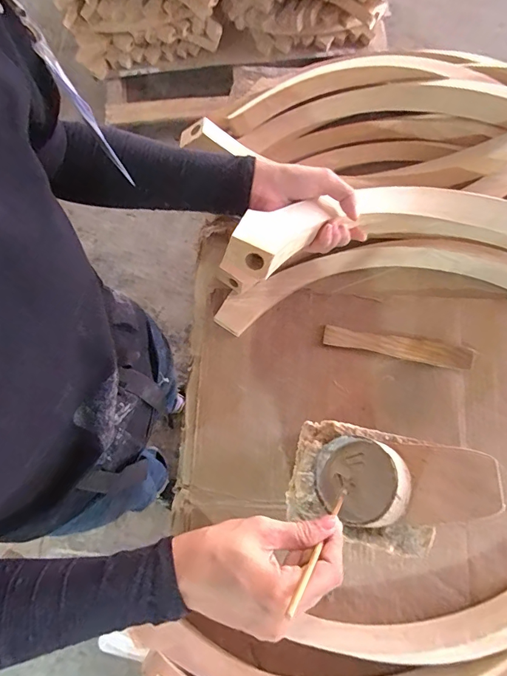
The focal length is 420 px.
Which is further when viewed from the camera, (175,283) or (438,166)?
(175,283)

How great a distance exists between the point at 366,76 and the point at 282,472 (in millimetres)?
586

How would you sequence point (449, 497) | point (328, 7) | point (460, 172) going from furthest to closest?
point (328, 7), point (460, 172), point (449, 497)

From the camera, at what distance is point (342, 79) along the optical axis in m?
0.601

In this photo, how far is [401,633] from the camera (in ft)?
1.697

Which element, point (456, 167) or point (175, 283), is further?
point (175, 283)

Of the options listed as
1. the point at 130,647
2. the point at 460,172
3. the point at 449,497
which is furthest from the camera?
the point at 130,647

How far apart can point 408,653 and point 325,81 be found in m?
0.751

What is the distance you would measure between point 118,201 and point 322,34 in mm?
1434

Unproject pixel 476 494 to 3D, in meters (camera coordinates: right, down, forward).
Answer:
(0.200, 0.140, 0.379)

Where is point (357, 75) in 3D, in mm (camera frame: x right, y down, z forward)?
(153, -384, 604)

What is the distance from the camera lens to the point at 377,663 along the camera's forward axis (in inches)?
20.29

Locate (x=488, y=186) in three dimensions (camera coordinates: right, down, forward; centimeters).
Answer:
(34.0, -22.0, 60.1)

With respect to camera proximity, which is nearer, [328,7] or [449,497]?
[449,497]

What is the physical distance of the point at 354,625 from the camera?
1.722 feet

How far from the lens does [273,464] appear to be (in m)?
0.592

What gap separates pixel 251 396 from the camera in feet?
2.037

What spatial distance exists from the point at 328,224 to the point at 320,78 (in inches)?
11.70

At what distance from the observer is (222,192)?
0.440 metres

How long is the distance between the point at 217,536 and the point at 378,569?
353mm

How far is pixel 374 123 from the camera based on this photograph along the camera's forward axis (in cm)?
64.6

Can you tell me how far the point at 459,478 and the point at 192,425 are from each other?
14.05 inches

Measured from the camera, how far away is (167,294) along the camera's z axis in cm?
148.4
